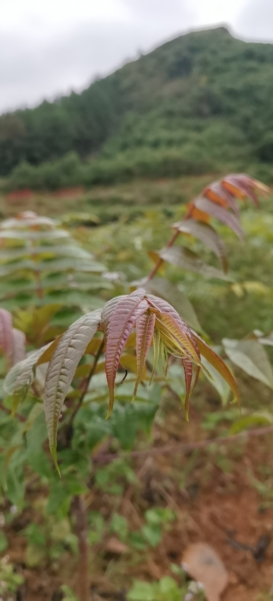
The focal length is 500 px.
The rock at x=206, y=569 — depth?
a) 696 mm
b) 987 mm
a)
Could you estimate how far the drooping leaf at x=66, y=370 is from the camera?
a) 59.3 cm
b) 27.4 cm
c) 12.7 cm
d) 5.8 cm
b)
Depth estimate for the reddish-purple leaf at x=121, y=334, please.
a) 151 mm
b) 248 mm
b)
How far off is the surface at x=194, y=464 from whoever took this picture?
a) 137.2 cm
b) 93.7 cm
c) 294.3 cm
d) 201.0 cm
b)
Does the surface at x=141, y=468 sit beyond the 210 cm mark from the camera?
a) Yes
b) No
b)
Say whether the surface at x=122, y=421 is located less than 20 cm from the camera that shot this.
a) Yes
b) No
b)
